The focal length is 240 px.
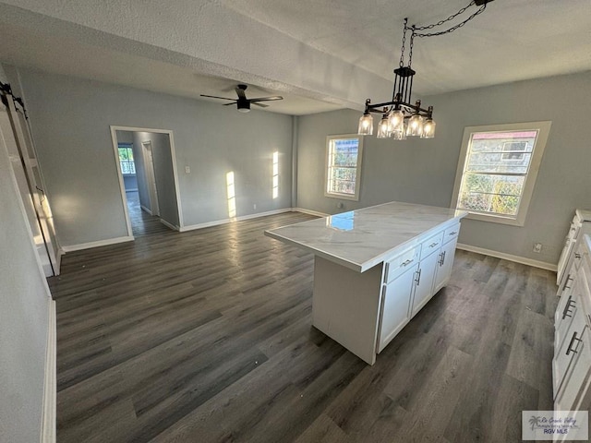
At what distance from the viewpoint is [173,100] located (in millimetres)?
4504

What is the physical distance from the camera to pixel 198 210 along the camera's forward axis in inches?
207

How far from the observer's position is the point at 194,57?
1.69 metres

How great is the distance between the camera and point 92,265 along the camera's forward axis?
3.40 metres

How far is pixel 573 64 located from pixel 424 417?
401 cm

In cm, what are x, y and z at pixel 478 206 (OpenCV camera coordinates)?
(306, -25, 398)

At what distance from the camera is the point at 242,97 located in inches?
146

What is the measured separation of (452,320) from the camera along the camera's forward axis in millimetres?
2314

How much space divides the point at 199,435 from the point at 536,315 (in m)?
3.17

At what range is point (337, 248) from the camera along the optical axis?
1592 millimetres

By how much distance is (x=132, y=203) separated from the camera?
7988mm

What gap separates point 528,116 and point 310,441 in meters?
4.60

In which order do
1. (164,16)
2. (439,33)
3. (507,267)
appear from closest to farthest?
(164,16)
(439,33)
(507,267)

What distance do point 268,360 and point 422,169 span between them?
4.13 m

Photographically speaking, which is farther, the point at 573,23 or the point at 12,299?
the point at 573,23

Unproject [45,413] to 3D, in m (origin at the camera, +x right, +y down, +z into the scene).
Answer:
(-1.42, 1.09, 1.36)

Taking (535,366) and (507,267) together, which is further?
(507,267)

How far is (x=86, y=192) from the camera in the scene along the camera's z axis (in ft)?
12.9

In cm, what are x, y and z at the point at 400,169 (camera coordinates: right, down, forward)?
(206, -103, 470)

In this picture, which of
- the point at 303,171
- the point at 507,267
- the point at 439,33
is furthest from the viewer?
the point at 303,171

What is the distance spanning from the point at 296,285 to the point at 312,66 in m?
2.41

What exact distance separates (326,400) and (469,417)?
863 mm

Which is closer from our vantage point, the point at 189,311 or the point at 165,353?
the point at 165,353
